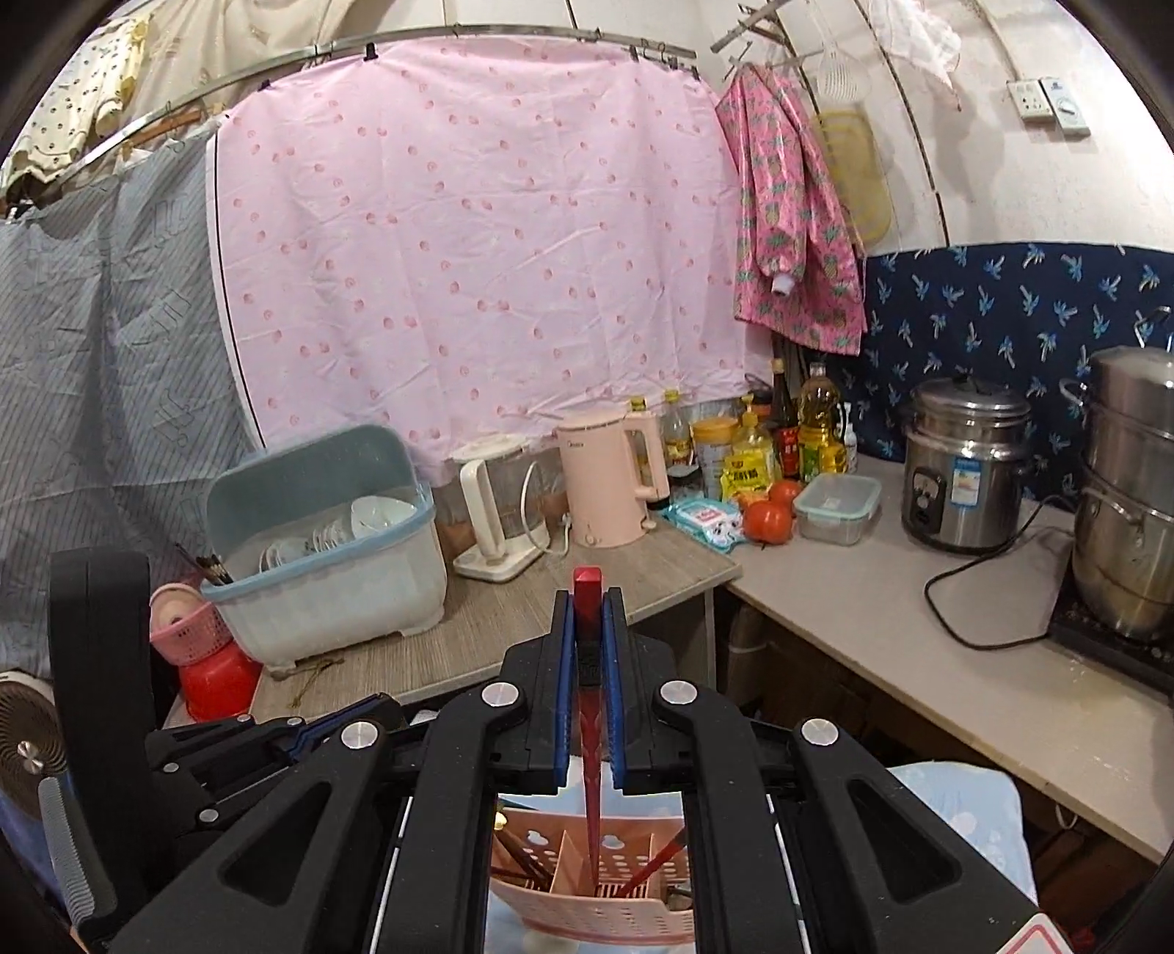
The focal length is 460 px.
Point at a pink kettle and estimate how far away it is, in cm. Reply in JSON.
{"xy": [605, 492], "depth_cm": 79.8}
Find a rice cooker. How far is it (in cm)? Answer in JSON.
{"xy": [968, 455], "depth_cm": 50.6}
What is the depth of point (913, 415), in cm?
61.3
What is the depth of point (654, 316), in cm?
95.8
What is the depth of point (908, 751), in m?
0.47
